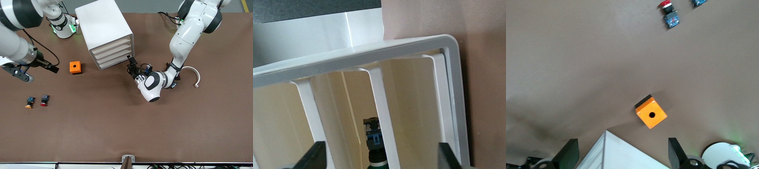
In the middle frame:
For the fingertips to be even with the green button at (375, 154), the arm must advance 12.1 centimetres.
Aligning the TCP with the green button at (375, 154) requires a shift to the left.
